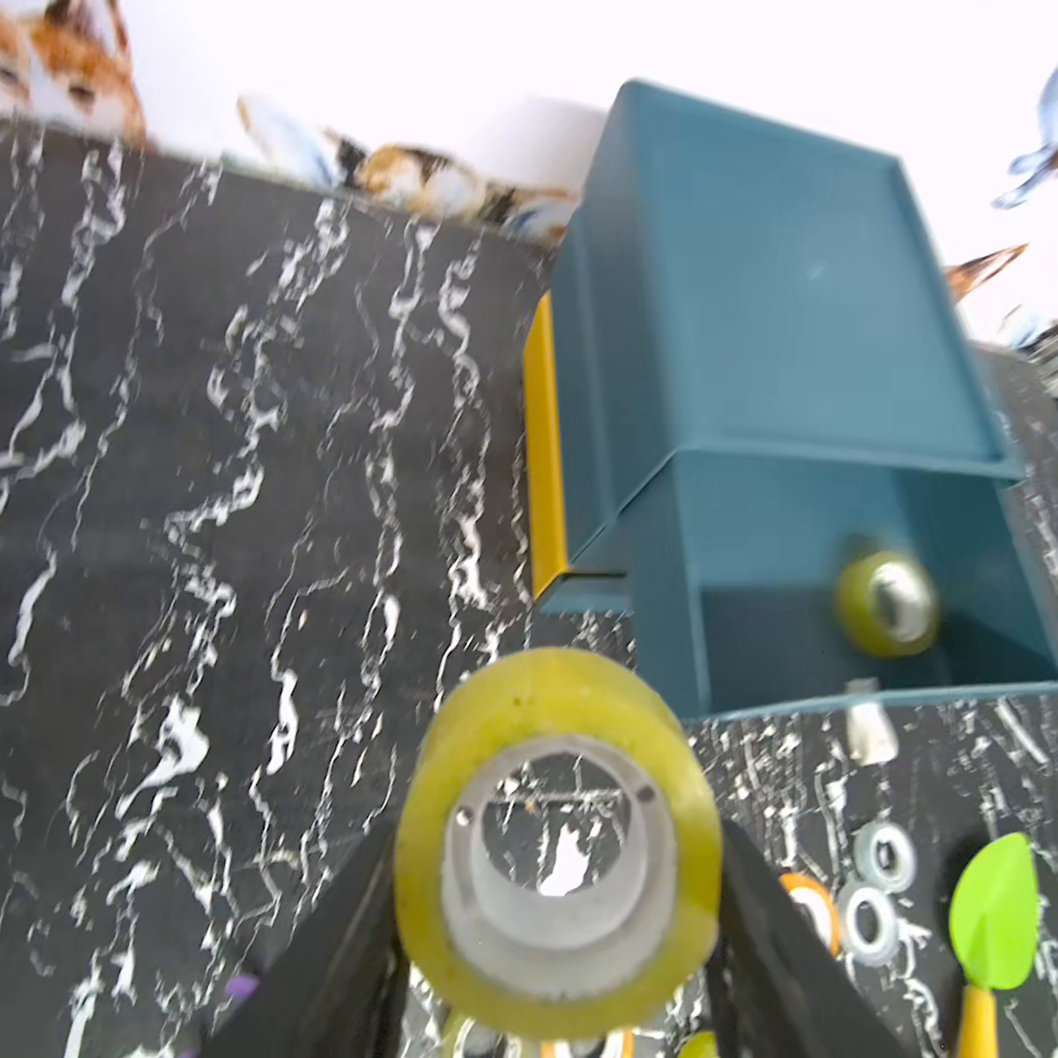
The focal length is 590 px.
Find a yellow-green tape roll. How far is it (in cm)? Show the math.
Pixel: (554, 967)
Edges: (396, 843), (720, 843)
Size in pixels = 720 − 396 = 324 px
Real size ≈ 4.5 cm
Distance = focal length × real size / size in pixels = 590 × 4.5 / 324 = 8.2 cm
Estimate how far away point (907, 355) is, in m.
0.29
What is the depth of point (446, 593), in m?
0.41
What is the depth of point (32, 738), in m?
0.31
